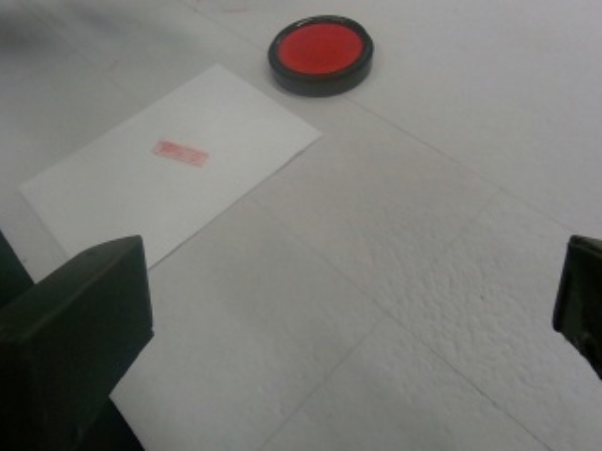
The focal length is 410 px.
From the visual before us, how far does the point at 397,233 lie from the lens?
20.1 cm

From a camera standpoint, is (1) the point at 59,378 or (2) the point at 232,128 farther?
(2) the point at 232,128

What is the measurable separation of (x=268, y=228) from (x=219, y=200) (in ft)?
0.111

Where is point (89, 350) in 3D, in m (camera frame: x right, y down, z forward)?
(-0.035, 0.021, 0.069)

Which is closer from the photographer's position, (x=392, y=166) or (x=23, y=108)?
(x=392, y=166)

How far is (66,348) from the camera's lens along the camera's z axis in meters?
0.063

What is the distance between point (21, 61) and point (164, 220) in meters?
0.205

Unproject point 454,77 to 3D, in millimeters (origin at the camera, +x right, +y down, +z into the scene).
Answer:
(98, -94, 256)

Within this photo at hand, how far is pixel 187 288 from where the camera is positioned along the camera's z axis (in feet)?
0.647

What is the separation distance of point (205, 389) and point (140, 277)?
0.103 meters

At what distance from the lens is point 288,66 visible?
259 millimetres

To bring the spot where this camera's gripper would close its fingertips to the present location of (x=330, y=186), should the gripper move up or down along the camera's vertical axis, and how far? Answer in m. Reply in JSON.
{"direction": "up", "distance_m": 0.027}

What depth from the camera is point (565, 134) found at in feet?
0.731

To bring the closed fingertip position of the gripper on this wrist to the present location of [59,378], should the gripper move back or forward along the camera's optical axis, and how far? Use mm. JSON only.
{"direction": "back", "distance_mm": 50}

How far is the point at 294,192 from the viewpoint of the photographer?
0.221 meters

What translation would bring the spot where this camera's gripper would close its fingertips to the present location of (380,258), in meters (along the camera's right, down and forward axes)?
(0.026, 0.009, 0.083)

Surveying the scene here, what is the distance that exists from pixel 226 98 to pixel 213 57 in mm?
47

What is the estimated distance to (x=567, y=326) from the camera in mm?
86

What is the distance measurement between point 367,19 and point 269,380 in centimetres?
25.9

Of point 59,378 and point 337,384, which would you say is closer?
point 59,378

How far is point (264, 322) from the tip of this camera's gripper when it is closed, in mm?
86

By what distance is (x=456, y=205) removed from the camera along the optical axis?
20.6cm

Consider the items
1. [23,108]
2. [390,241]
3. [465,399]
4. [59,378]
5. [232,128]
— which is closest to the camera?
[59,378]

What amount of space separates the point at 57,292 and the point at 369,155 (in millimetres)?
187

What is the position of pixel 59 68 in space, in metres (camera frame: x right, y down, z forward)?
(-0.177, -0.115, 0.302)

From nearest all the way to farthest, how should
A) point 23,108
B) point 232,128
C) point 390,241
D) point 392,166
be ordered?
point 390,241 < point 392,166 < point 232,128 < point 23,108

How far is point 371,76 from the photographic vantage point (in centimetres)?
26.4
